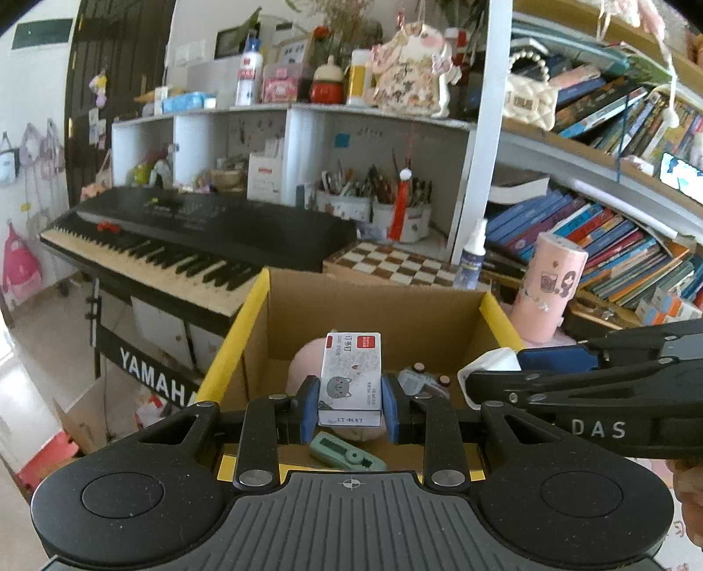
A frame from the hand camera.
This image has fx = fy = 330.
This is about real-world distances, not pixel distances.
> Length of the straight line joining point (x=489, y=278) and point (x=244, y=341)?
44.5 cm.
> Length of the straight line joining point (x=516, y=429) and point (x=179, y=341)?
122.7 cm.
> Length of the straight line joining point (x=520, y=379) and point (x=272, y=428)?
10.7 cm.
